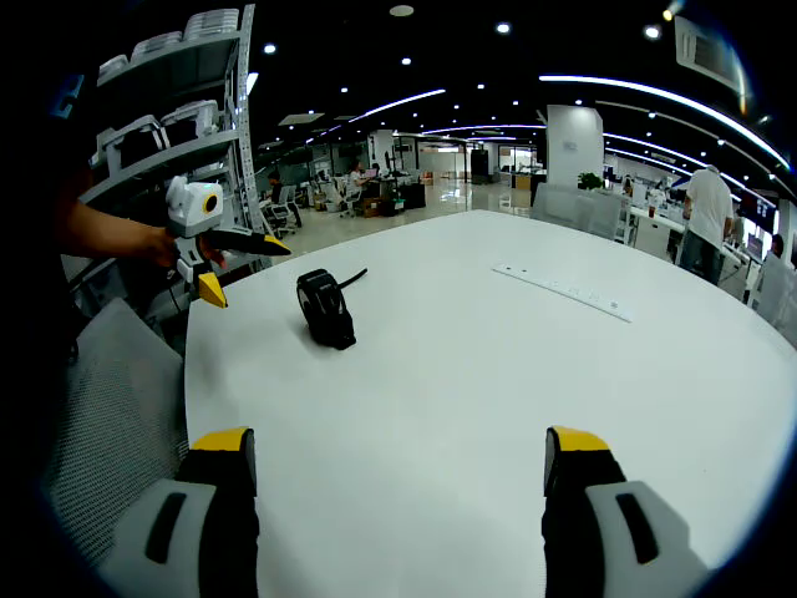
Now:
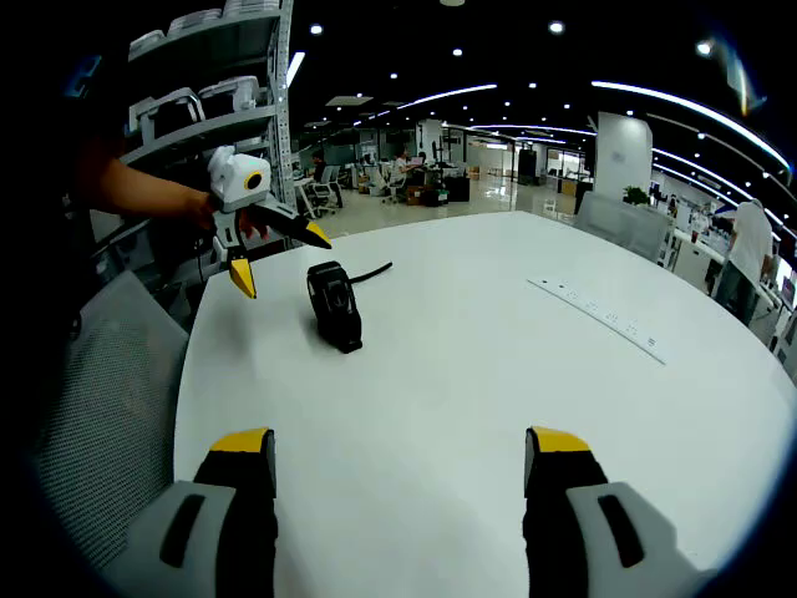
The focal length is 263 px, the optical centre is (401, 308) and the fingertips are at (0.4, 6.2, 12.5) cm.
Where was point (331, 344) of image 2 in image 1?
[326, 345]
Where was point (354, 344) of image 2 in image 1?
[349, 340]
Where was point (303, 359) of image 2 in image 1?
[299, 363]
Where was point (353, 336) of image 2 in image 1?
[348, 333]
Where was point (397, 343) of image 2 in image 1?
[386, 337]
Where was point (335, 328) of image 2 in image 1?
[328, 328]
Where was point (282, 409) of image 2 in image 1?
[281, 413]
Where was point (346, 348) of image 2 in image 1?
[342, 344]
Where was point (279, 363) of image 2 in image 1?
[277, 369]
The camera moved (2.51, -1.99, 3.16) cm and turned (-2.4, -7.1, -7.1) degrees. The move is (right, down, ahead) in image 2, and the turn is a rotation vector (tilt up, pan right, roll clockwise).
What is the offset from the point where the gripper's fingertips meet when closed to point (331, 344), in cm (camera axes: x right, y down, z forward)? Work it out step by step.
Same point in image 1: (326, 345)
Lens distortion: small
Corrected for the turn = (326, 345) rotated by (2.4, 7.1, 7.1) degrees = (357, 326)
Parallax in x = 357 - 331 = 26 px
Pixels from centre = 357 - 401 = -44 px
Depth = (focal length · move right - pixels from centre · move ahead) / parallax = (263 · 2.51 - (-44) · 3.16) / 26 = (660.13 - (-139.04)) / 26 = 799.17 / 26 = 30.7 cm
Right of the camera ≈ -8.4 cm
Down from the camera ≈ 4.3 cm
From the fingertips = (right, down, depth) - fingertips = (-8.4, 4.3, 30.7) - (0.4, 6.2, 12.5) = (-8.8, -1.9, 18.2) cm
Is that point where the fingertips would close? no
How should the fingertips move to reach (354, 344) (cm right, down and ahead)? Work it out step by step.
Same point in image 1: (349, 340)
Lens distortion: small
Corrected for the turn = (349, 340) rotated by (2.4, 7.1, 7.1) degrees = (379, 324)
Parallax in x = 379 - 354 = 25 px
Pixels from centre = 379 - 401 = -22 px
Depth = (focal length · move right - pixels from centre · move ahead) / parallax = (263 · 2.51 - (-22) · 3.16) / 25 = (660.13 - (-69.52)) / 25 = 729.65 / 25 = 29.2 cm
Right of the camera ≈ -5.4 cm
Down from the camera ≈ 4.1 cm
From the fingertips = (right, down, depth) - fingertips = (-5.4, 4.1, 29.2) - (0.4, 6.2, 12.5) = (-5.8, -2.1, 16.7) cm
Is that point where the fingertips would close? no
